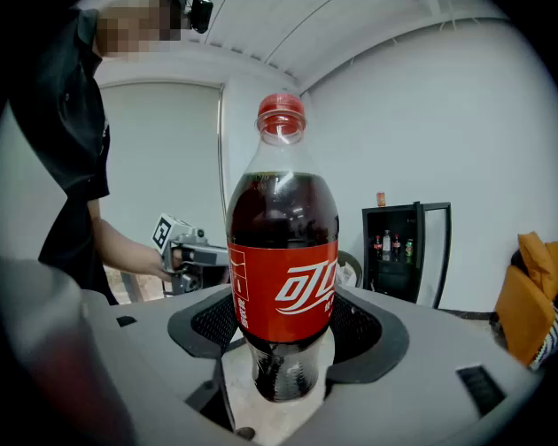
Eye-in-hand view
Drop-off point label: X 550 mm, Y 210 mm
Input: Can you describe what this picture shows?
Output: A fisheye view shows a partly full cola bottle with a red cap and label up close, with a person in dark clothes holding a device on the left and a small black fridge of drinks against a white wall behind.
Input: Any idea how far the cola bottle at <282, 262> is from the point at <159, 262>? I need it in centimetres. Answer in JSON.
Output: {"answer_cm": 27.2}
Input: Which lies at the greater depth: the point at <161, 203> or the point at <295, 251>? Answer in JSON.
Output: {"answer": "point at <161, 203>"}
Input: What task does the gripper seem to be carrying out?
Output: Grasping a bottle of cola
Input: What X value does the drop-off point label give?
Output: 550 mm
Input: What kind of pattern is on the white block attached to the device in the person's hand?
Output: It has a black-and-white square marker pattern.
